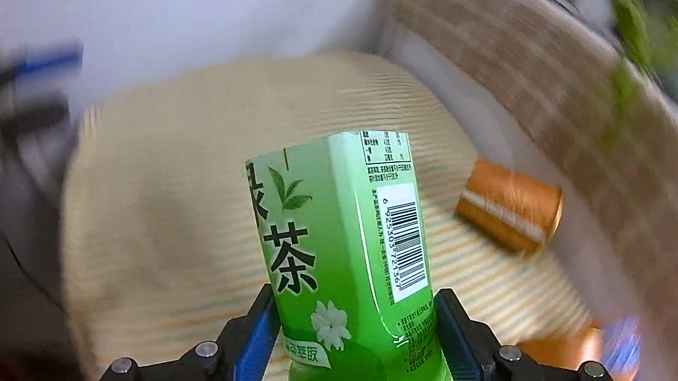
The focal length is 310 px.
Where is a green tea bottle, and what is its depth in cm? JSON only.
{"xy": [337, 213], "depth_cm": 8.4}
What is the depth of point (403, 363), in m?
0.087
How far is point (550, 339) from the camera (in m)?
0.162
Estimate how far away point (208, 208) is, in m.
0.231
